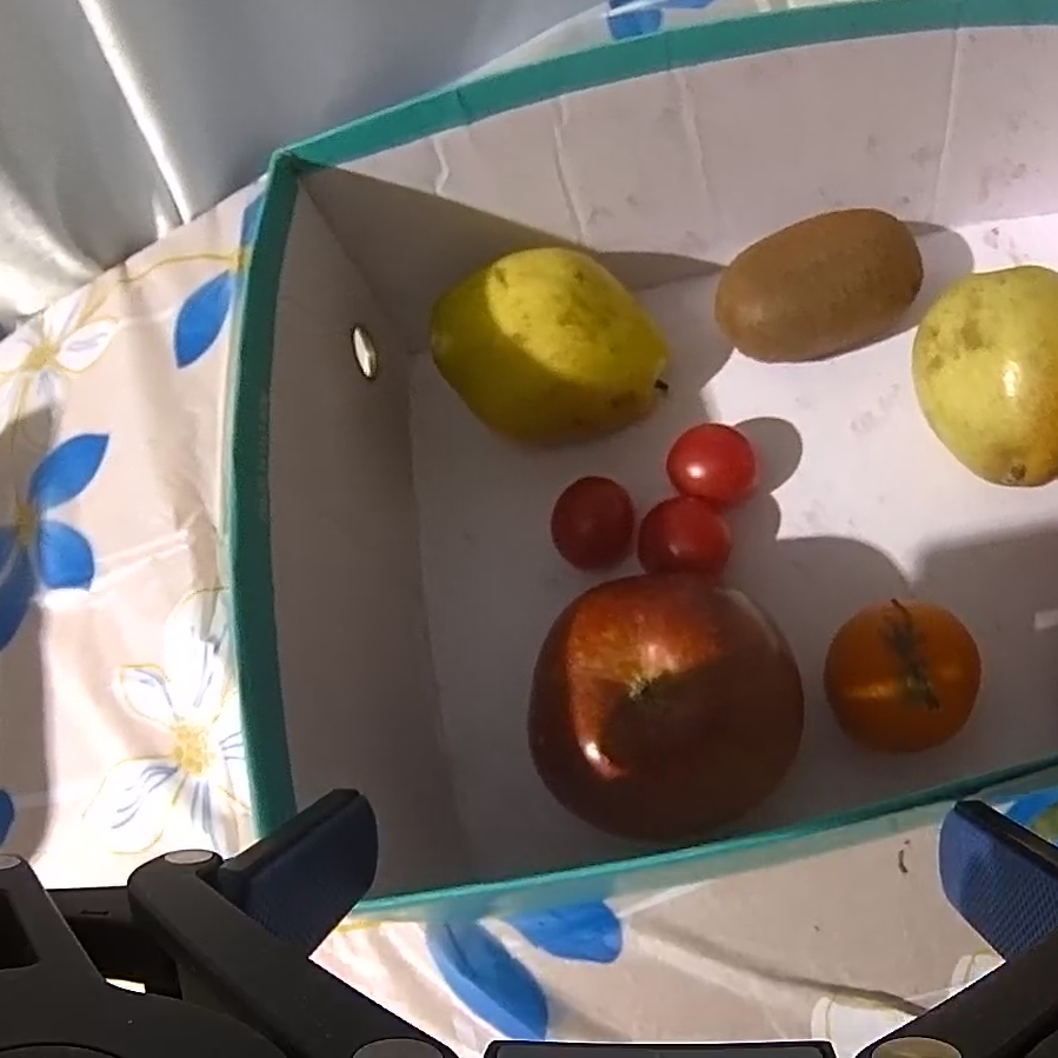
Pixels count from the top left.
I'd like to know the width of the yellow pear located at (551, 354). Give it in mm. 60 mm
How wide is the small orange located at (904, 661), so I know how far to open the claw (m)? 0.041 m
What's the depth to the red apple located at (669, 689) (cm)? 19.9 cm
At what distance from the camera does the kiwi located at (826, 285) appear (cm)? 25.9 cm
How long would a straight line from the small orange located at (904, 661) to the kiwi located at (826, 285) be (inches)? 4.8 in
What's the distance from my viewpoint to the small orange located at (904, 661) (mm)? 213 mm
